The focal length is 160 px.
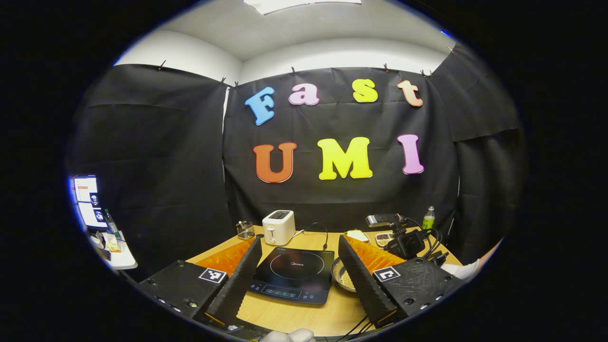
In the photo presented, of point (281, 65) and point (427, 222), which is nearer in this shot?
point (427, 222)

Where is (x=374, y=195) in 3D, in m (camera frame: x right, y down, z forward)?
(0.462, 0.161, 0.890)

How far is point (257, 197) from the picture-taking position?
41.41 inches

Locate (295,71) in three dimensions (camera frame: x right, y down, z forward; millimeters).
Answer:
(-64, -1006, 1038)

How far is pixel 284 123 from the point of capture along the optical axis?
3.357ft

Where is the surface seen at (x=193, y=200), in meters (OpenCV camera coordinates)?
(-0.730, 0.207, 0.805)

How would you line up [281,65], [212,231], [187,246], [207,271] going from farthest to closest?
[281,65], [212,231], [187,246], [207,271]

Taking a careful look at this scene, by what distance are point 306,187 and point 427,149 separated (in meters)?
0.925

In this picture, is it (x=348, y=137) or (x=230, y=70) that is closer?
(x=348, y=137)

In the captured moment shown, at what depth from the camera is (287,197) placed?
101.6cm

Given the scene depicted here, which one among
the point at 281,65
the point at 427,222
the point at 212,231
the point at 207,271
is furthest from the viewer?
the point at 281,65

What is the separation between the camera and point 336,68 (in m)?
0.933

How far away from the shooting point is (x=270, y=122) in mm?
1043

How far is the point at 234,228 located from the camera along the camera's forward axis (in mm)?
1083

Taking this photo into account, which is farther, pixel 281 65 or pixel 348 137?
pixel 281 65

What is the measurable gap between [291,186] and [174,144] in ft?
2.838

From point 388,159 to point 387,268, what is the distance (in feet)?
3.172

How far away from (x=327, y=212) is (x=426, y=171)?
2.528 ft

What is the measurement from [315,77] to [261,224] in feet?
4.489

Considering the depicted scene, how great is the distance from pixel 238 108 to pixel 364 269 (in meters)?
1.362

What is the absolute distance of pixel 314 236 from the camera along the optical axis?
2.678ft

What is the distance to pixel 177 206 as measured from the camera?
2.299ft

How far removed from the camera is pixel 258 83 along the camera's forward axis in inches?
41.79
